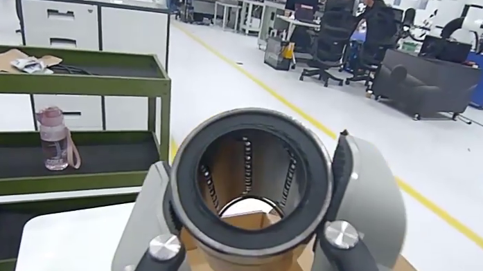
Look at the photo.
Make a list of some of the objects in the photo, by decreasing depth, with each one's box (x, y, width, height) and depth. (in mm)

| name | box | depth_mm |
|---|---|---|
| black office chair | [299, 9, 56, 78] | 4137 |
| black office chair | [345, 7, 56, 85] | 4037 |
| pink water bottle | [36, 106, 34, 65] | 1064 |

